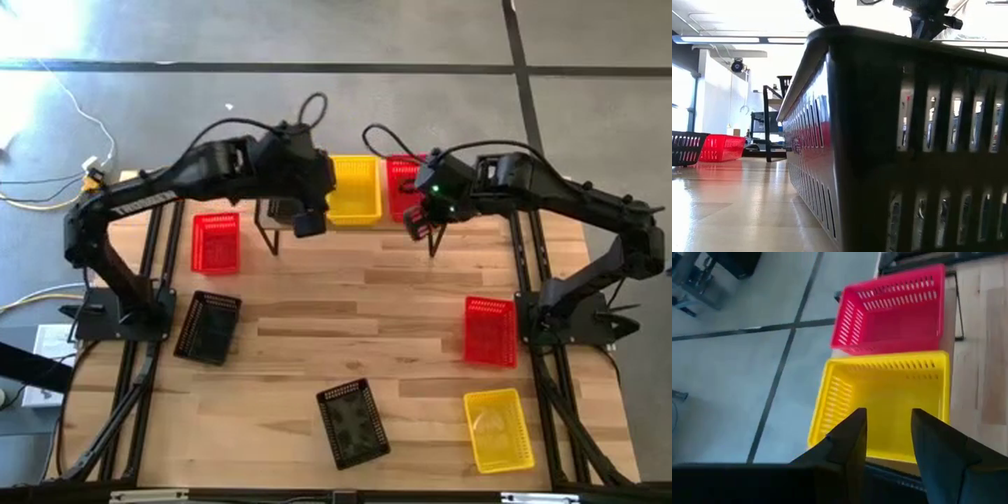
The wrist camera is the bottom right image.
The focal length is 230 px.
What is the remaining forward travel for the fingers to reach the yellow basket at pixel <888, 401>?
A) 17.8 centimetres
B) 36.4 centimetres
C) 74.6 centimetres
A) 17.8 centimetres

